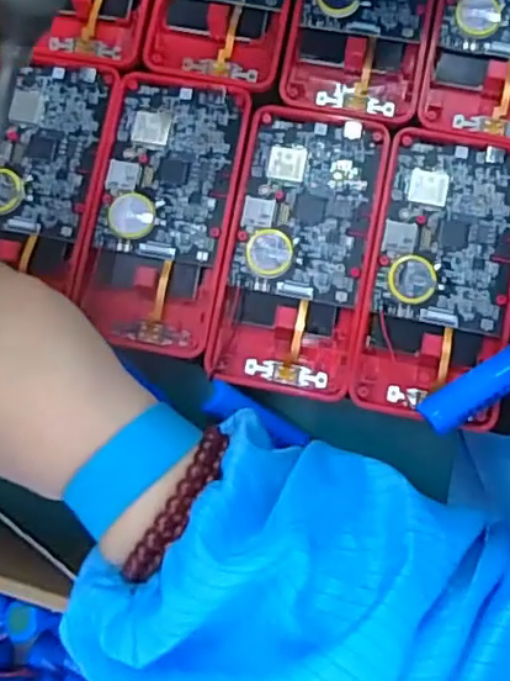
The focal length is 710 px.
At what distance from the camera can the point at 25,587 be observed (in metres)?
0.283

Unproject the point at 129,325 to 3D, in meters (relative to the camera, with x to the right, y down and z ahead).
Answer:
(-0.055, -0.009, 0.320)

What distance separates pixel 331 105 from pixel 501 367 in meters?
0.136

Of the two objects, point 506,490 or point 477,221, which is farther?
point 506,490

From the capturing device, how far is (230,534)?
22.8 centimetres

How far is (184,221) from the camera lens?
0.313 m

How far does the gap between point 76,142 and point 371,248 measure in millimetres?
143

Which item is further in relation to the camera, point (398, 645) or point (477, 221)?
point (477, 221)

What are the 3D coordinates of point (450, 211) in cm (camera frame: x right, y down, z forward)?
(8.6, -5.7, 30.2)

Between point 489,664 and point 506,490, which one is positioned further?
point 506,490

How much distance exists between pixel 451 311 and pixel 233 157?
0.117 m

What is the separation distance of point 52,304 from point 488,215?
18.4cm

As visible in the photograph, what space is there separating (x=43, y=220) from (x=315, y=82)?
13.9cm

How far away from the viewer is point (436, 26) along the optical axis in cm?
30.0

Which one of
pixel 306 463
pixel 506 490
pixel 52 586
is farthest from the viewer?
pixel 506 490

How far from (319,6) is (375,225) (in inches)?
4.13

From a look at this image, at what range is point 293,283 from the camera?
12.13 inches

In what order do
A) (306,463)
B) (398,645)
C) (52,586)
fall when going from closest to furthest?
(398,645), (306,463), (52,586)

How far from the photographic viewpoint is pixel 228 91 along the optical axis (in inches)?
12.17

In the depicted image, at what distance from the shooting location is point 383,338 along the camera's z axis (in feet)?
1.011

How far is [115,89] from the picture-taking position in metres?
0.314

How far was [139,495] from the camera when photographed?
245 mm

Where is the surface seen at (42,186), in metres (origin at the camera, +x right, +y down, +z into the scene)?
(-0.097, -0.071, 0.319)
